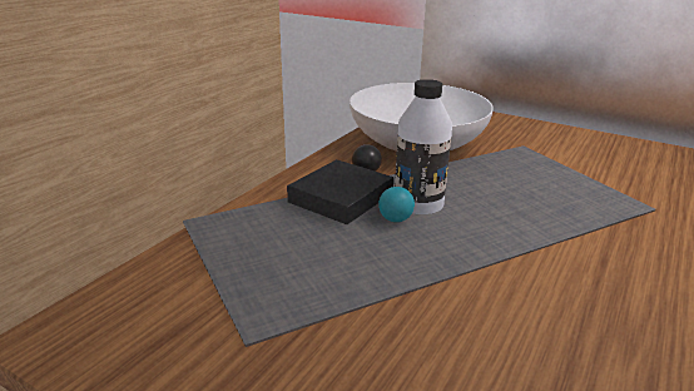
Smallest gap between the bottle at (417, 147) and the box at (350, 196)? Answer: 0.6 centimetres
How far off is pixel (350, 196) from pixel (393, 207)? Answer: 5.6 centimetres
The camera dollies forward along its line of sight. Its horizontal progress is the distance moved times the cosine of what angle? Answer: 27°
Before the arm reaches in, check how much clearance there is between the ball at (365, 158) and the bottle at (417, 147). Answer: 5.5 centimetres
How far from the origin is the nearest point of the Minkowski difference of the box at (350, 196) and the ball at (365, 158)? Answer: 1.4 centimetres
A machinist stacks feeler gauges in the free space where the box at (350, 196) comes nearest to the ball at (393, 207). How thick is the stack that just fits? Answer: 1.7 centimetres
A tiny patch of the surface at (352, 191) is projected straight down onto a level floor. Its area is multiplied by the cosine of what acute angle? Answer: 0°
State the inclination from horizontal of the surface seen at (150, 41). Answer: 90°
